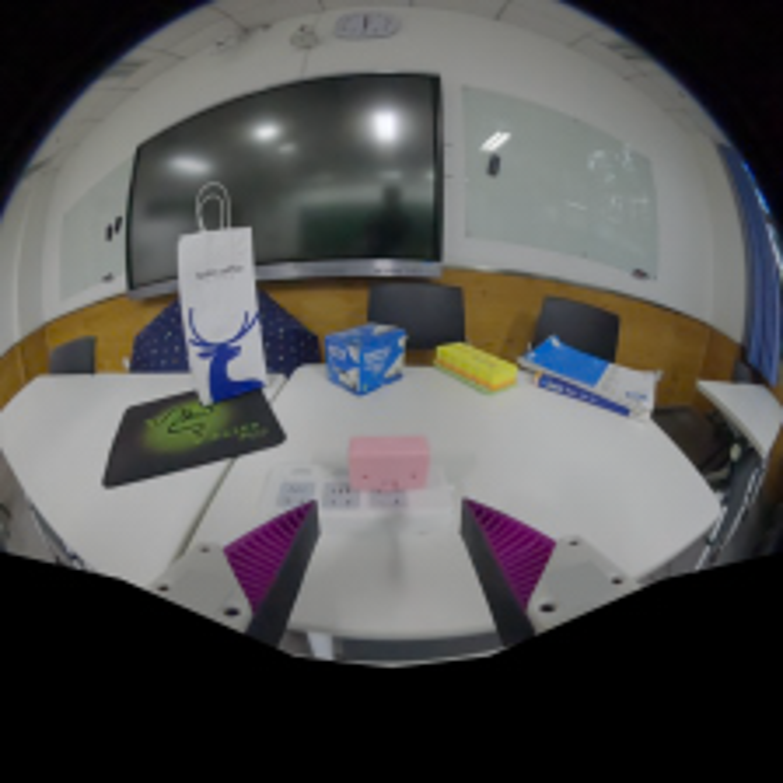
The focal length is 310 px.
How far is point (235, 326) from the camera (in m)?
0.451
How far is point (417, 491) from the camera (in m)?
0.278
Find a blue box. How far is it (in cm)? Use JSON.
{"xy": [361, 361], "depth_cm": 48.0}
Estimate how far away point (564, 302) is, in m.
1.256
